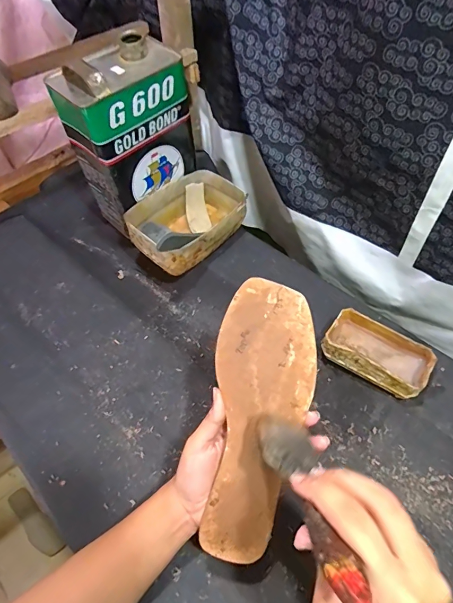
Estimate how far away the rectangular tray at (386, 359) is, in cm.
48.8
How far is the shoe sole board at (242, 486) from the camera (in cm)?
34.0
